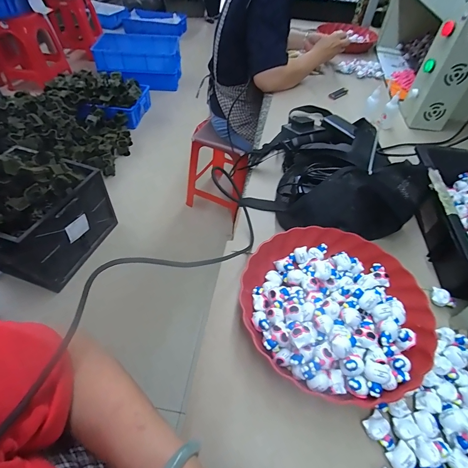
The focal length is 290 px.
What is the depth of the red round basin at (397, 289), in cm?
38.5
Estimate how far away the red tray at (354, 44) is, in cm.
121.2
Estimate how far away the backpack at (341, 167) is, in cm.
56.5
